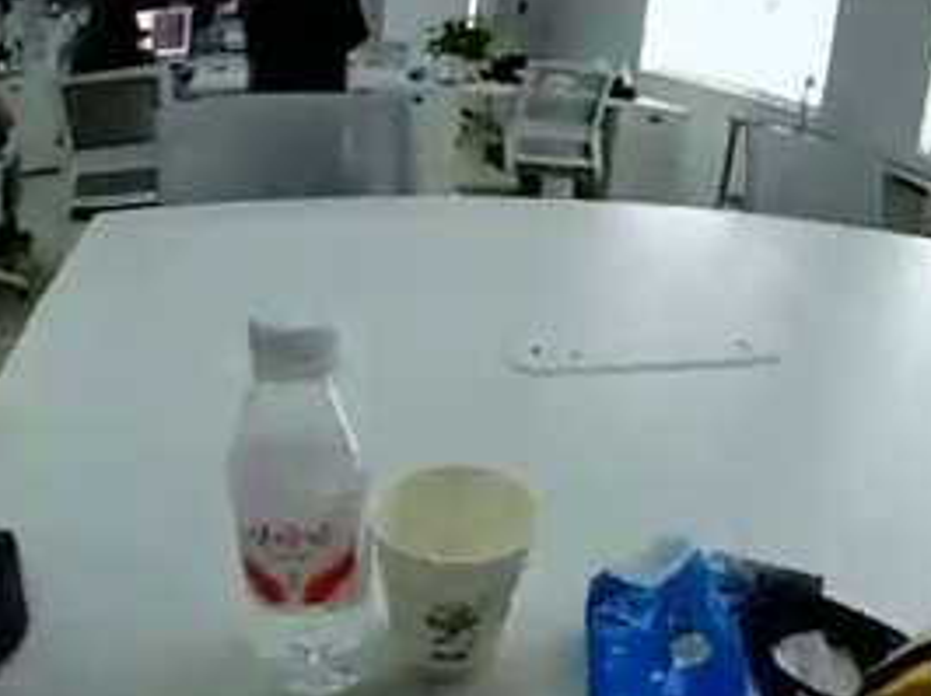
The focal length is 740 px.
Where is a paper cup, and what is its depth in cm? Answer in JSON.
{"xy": [456, 571], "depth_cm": 29.2}
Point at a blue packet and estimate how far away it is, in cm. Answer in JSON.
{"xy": [663, 673], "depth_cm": 32.0}
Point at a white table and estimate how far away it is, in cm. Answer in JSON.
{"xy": [680, 306], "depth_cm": 80.2}
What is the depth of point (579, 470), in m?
0.499
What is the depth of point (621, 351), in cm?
67.2
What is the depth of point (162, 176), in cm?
101.7
